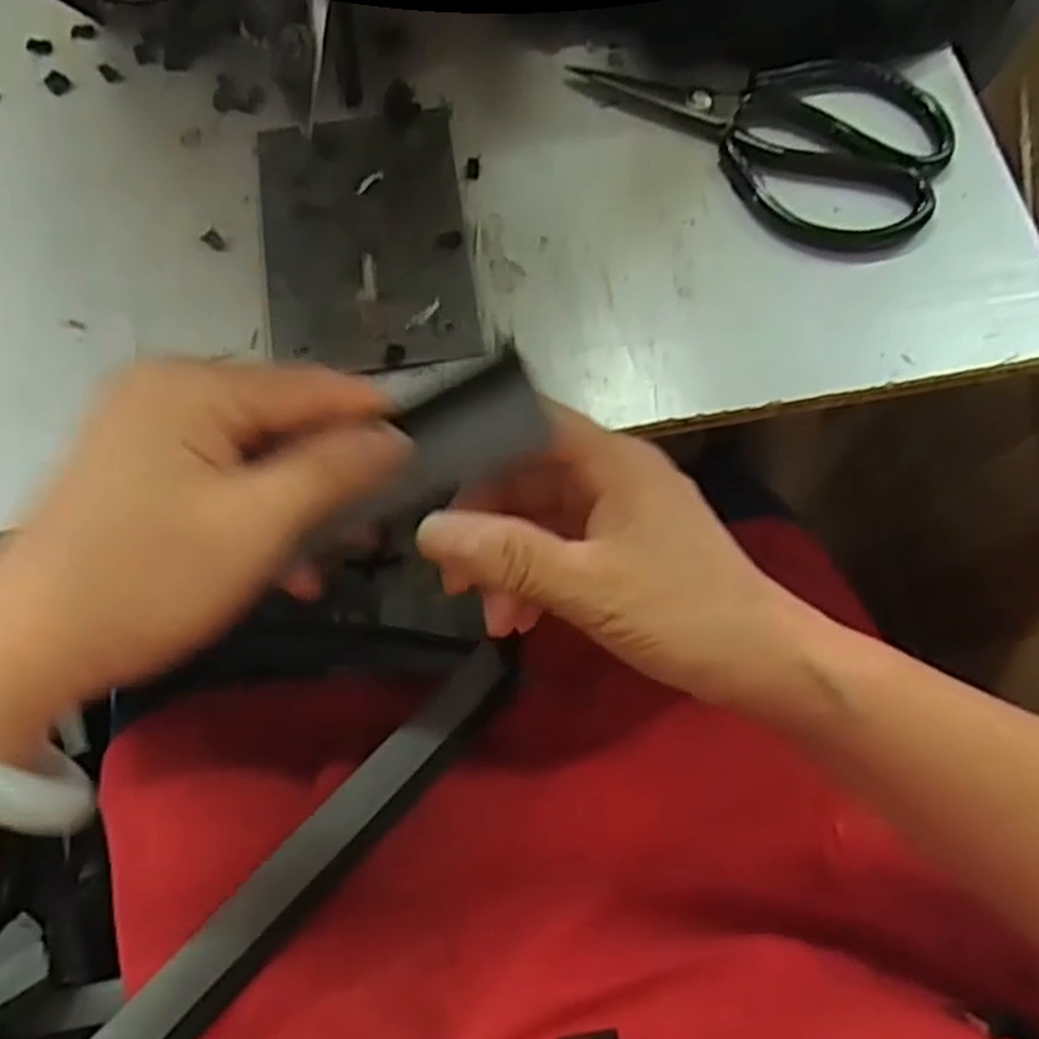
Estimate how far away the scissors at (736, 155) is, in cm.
41.8
